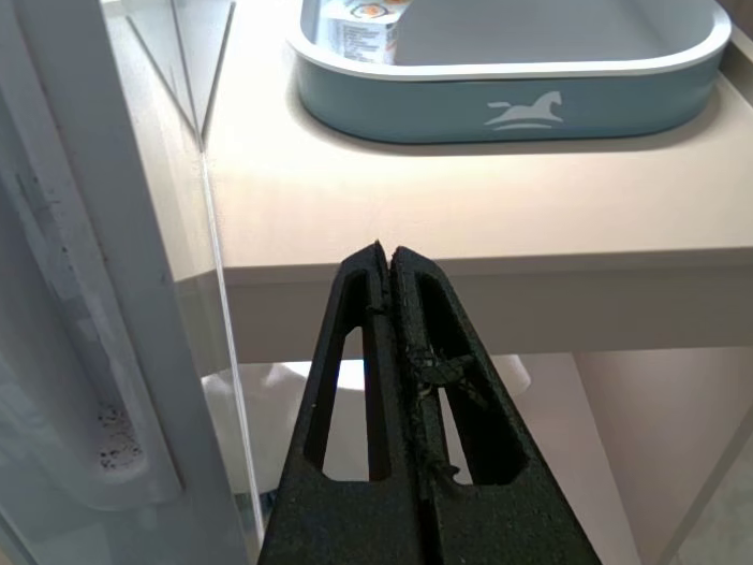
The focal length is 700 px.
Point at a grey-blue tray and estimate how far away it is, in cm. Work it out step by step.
Pixel: (511, 80)
Endpoints: (288, 39), (730, 21)
Size in pixels = √((730 - 288)² + (39 - 21)²) = 442 px
True size ≈ 33.6 cm
Depth = focal length · true size / size in pixels = 700 · 33.6 / 442 = 53.2 cm
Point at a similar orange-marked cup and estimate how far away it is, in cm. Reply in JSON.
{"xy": [369, 27], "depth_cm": 54.4}
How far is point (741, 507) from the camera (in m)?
1.243
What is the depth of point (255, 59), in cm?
63.4
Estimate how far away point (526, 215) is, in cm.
46.3
